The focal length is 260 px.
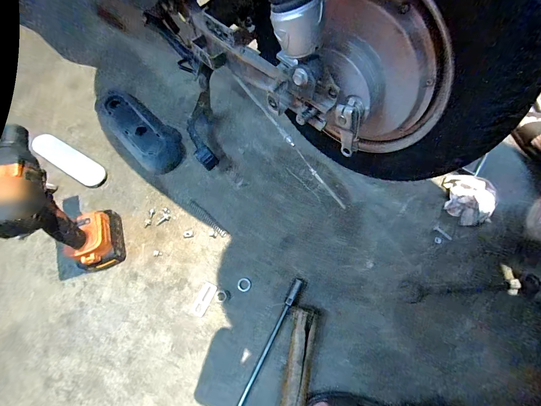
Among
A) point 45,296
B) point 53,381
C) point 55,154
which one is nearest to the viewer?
point 53,381

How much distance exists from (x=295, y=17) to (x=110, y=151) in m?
0.573

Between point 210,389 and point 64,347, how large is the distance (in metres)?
0.282

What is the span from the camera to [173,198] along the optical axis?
23.10 inches

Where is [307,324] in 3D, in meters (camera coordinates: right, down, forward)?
(0.064, 0.210, 0.447)

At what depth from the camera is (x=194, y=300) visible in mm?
494

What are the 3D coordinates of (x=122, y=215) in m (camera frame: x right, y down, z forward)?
(-0.329, 0.027, 0.574)

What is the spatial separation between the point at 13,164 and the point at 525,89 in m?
0.612

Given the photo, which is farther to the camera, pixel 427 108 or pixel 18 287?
pixel 18 287

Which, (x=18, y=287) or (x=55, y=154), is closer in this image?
(x=18, y=287)

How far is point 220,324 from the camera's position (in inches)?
18.80

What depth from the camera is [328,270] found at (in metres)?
0.515

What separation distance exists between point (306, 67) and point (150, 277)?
0.469m

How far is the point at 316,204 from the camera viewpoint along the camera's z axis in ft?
1.863

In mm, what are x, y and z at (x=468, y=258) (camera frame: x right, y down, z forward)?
(397, 112, 520)

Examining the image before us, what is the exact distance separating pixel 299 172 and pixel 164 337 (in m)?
0.432

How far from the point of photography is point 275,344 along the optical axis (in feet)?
1.510

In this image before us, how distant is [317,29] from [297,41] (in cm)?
2.2

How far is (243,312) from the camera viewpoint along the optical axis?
1.587ft

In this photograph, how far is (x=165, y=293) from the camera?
19.84 inches

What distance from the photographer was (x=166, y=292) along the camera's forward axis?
50.5 centimetres

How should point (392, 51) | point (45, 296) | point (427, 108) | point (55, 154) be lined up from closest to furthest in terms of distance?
1. point (392, 51)
2. point (427, 108)
3. point (45, 296)
4. point (55, 154)

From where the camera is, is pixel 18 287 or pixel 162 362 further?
pixel 18 287
